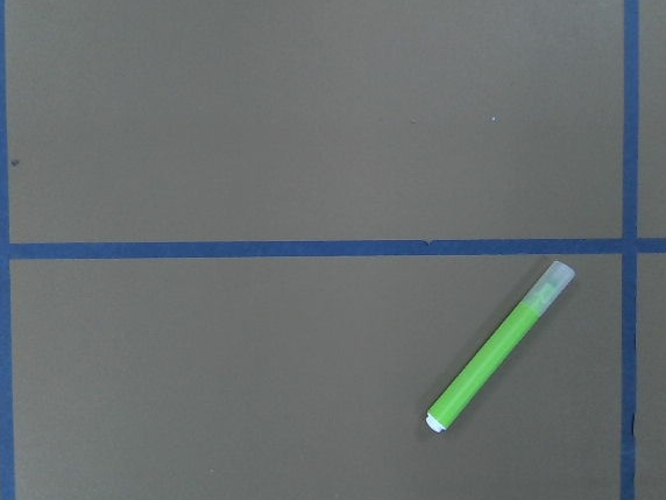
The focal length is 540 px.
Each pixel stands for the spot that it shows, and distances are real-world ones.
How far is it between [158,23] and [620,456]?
41.4cm

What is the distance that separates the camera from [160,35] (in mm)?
342

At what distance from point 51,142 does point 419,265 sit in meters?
0.247

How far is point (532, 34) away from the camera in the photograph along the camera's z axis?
35.4cm

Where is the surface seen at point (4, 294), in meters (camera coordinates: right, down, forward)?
(-0.210, 0.028, 0.341)

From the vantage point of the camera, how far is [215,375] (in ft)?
1.143

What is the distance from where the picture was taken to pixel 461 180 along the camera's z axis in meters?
0.354

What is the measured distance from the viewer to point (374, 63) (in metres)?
0.349

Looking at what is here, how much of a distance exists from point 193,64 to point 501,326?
0.847ft

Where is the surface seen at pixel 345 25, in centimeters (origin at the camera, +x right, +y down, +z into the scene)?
(0.8, -14.4, 34.8)

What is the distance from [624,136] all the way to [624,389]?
16.8 centimetres

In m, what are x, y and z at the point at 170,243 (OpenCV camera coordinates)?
(-0.104, -0.004, 0.345)

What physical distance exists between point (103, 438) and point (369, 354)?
0.181 metres

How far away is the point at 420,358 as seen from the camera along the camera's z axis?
1.165 ft

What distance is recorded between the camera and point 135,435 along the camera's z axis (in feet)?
1.137

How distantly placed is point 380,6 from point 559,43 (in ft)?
0.392

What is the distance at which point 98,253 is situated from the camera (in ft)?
1.126

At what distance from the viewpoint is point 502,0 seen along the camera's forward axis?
13.88 inches
